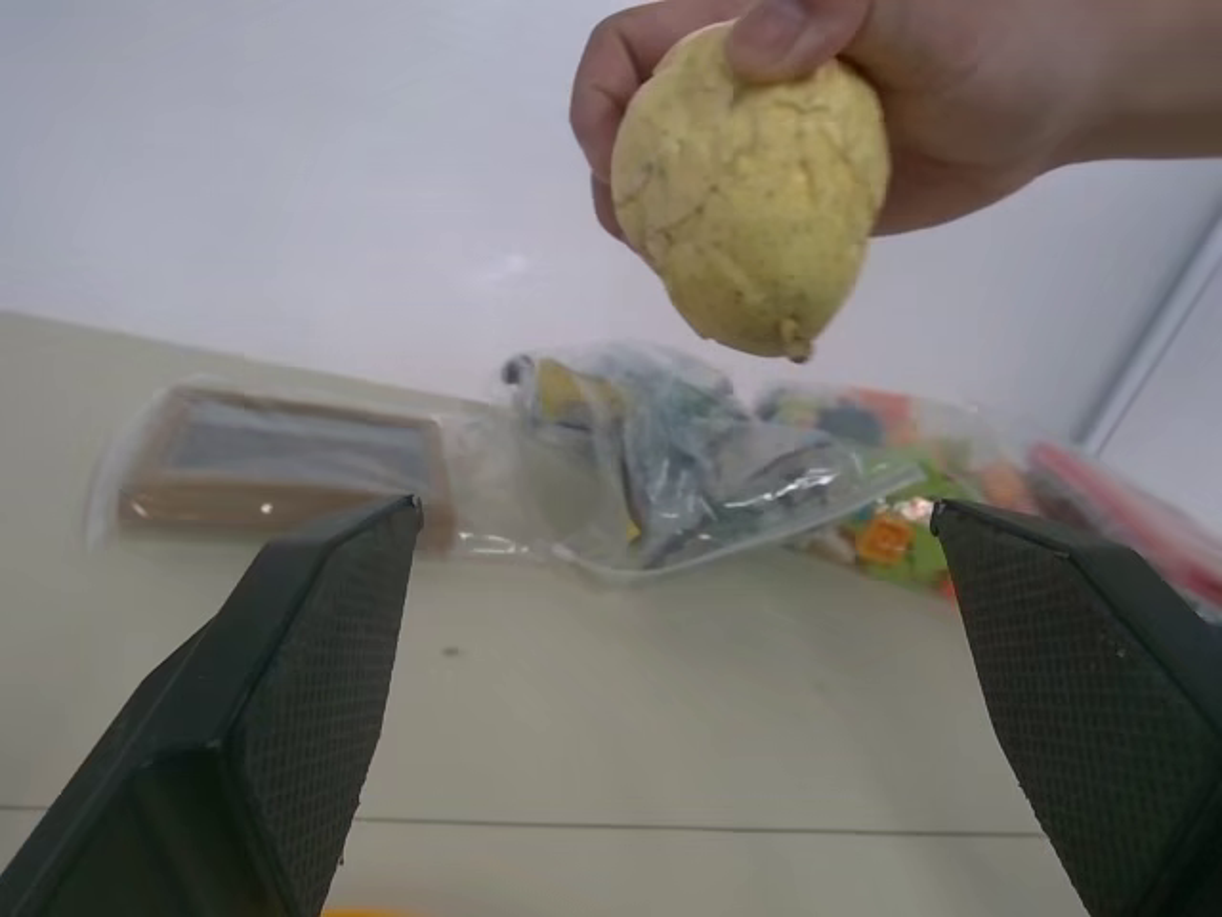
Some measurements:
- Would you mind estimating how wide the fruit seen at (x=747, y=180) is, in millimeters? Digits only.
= 61
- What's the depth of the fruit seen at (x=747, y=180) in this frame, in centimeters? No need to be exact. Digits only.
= 15
